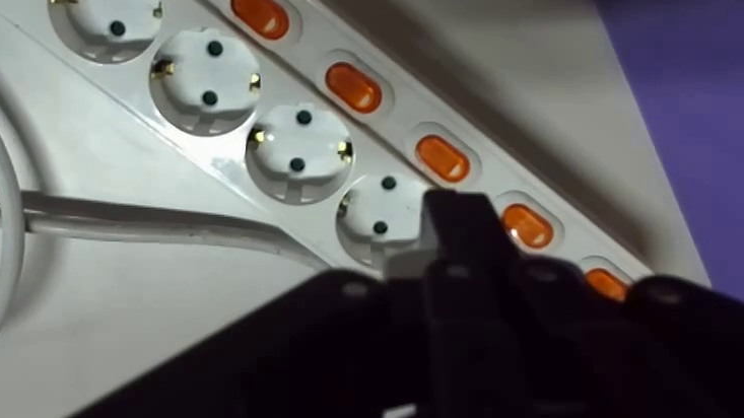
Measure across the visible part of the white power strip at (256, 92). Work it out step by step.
Physical size: about 7.2 cm
Edge pixels: (202, 165), (322, 5)
Apparent size = sqrt((322 - 202)^2 + (165 - 5)^2) = 200 px
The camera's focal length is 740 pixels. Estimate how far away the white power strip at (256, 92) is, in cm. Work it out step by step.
Depth = focal length * physical size / apparent size = 740 * 7.2 / 200 = 26.6 cm
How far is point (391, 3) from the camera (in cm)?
29.1
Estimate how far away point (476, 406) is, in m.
0.087
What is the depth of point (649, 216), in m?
0.318
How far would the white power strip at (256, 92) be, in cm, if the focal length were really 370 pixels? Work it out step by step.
Depth = focal length * physical size / apparent size = 370 * 7.2 / 200 = 13.3 cm
